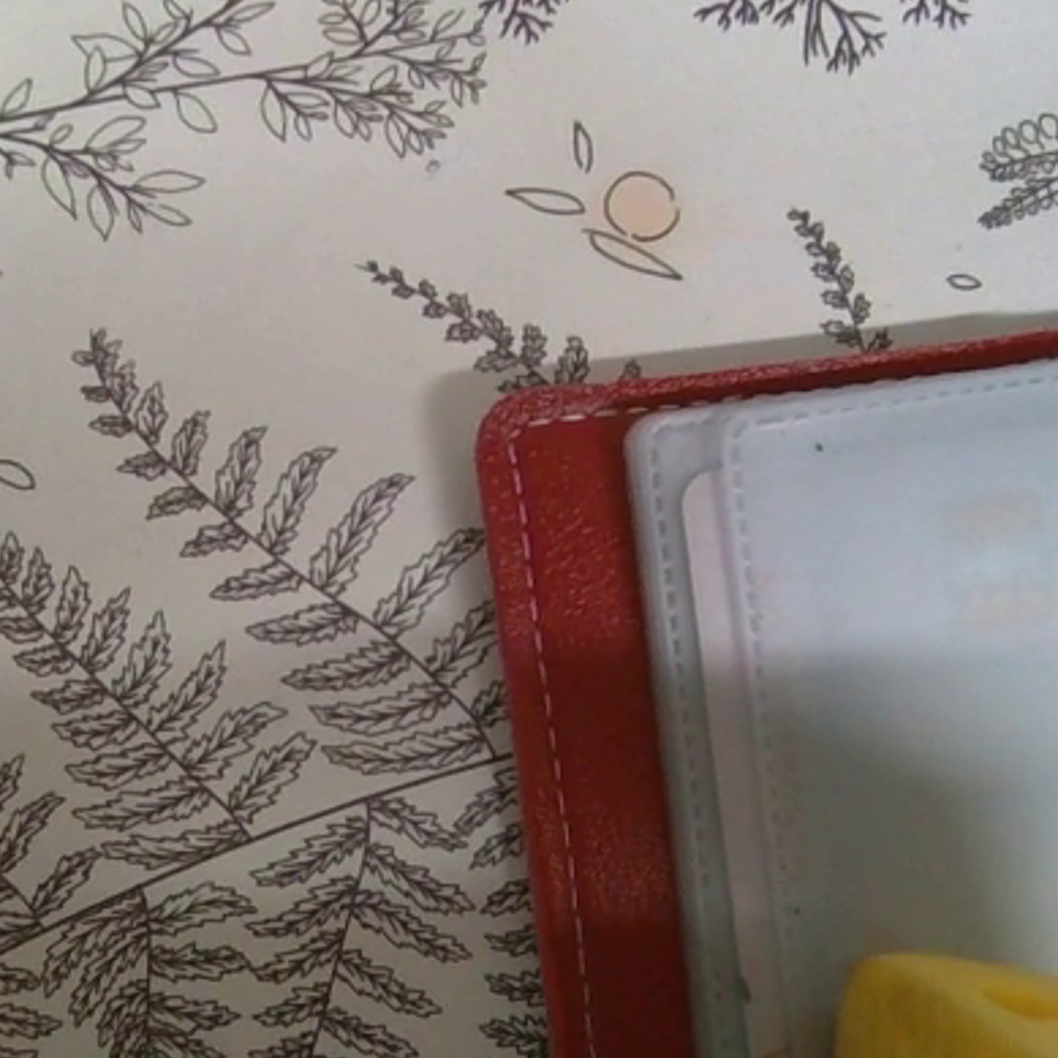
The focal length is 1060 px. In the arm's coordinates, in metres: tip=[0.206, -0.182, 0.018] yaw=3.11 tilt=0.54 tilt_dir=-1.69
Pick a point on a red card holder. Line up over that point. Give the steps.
Red card holder: pixel (556, 488)
Where the gripper would land: (389, 979)
Error right in the picture ~ 0.016 m
Error up in the picture ~ 0.045 m
Picture right, in the arm's axes = (cos(yaw), sin(yaw)) = (cos(3.11), sin(3.11)) = (-1.000, 0.032)
Picture up, in the arm's axes = (-sin(yaw), cos(yaw)) = (-0.032, -1.000)
Move = error right * picture right + error up * picture up = 0.016 * (-1.000, 0.032) + 0.045 * (-0.032, -1.000) = (-0.017, -0.044) m
Target = tip + move = (0.206, -0.182) + (-0.017, -0.044) = (0.189, -0.226) m
Distance to move = sqrt((-0.017)**2 + (-0.044)**2) = 0.047 m
Already lined up (within 0.02 m)? 0.047 >= 0.02, so no
